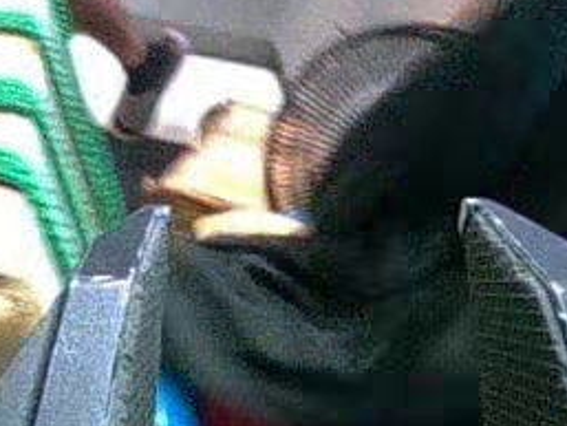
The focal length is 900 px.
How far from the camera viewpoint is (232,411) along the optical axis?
29.9cm

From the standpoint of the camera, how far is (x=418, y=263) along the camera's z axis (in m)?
0.339

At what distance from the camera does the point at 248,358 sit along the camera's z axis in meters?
0.311

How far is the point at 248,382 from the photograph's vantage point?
11.96 inches

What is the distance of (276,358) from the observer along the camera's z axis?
0.312m

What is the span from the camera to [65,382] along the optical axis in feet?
0.247

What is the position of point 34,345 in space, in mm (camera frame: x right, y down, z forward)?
(-22, 12, 81)

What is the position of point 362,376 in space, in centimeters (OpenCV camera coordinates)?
(2.6, 5.2, 30.2)

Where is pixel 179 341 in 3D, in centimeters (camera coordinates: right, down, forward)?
(-3.5, 4.3, 31.3)

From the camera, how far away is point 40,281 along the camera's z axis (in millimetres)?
189

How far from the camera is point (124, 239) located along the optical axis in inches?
3.78

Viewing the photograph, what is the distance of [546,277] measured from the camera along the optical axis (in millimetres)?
88
